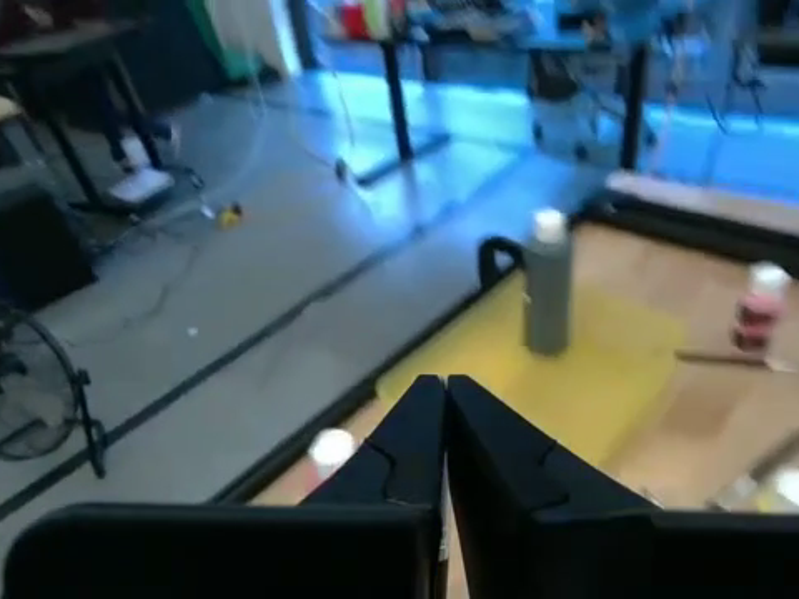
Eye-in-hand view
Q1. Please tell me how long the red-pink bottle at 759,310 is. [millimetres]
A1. Around 92 millimetres, longest side.

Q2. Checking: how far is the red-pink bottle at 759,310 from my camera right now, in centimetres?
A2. I'd say 51 centimetres.

